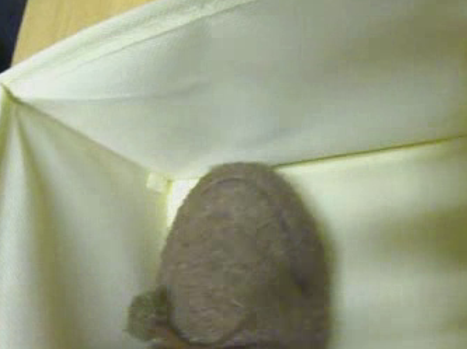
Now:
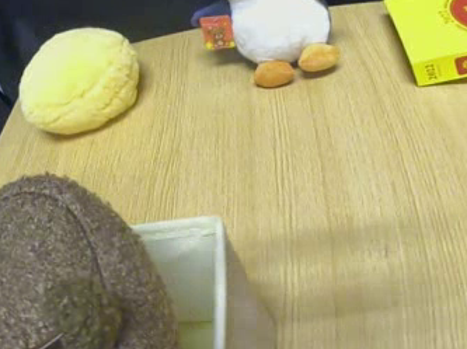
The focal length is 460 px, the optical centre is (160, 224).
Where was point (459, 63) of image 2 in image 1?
out of view
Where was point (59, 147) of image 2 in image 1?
out of view
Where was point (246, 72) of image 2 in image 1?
out of view
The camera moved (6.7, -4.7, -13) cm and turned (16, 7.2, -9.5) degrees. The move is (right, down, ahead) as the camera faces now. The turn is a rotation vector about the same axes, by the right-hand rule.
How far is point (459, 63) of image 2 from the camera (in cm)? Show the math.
Same point in image 1: out of view, so can't triangulate
Depth ≈ 39.3 cm
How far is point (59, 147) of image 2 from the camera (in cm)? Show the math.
Same point in image 1: out of view, so can't triangulate
Depth ≈ 59.7 cm
